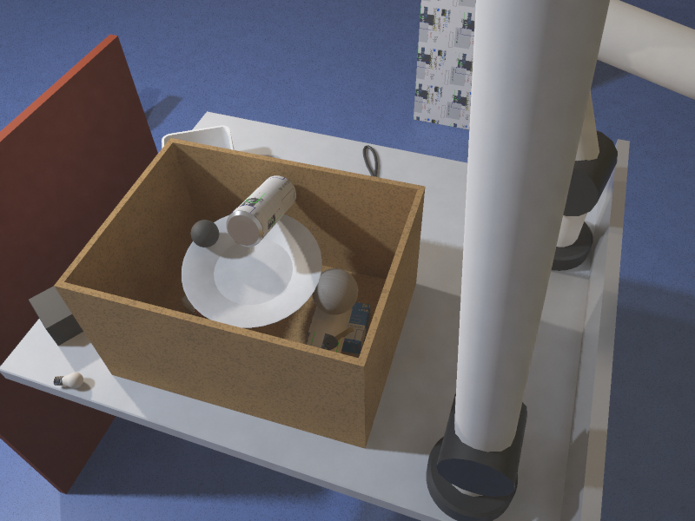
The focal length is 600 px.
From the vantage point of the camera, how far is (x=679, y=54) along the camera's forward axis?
28.20 inches

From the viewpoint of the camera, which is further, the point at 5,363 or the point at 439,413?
the point at 5,363

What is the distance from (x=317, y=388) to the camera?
736 millimetres

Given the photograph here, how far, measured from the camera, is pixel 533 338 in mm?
510

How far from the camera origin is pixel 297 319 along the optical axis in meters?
0.968

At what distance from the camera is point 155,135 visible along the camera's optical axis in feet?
7.898

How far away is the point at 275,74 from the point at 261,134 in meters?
1.491

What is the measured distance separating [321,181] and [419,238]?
170mm

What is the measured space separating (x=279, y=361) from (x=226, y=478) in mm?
926

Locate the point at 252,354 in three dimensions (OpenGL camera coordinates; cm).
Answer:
(-11.4, -11.3, -72.2)

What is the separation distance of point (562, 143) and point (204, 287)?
60.1 centimetres

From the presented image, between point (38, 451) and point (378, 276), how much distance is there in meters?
0.908

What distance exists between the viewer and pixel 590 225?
108.6 cm

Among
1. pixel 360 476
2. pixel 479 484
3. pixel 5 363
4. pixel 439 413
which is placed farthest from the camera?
pixel 5 363

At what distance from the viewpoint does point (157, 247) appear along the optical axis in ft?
3.106

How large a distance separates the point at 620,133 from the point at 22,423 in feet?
7.215

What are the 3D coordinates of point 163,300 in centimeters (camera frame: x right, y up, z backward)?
(-30.4, -6.5, -100.1)

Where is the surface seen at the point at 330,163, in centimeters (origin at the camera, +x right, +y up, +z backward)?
(-3.4, 19.5, -121.5)

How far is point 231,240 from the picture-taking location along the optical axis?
894 millimetres

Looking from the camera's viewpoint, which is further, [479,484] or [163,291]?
[163,291]

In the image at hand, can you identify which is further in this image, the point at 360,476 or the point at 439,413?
the point at 439,413

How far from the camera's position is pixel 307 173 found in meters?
0.884

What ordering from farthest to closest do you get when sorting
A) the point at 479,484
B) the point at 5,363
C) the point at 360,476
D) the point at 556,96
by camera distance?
the point at 5,363 > the point at 360,476 > the point at 479,484 > the point at 556,96
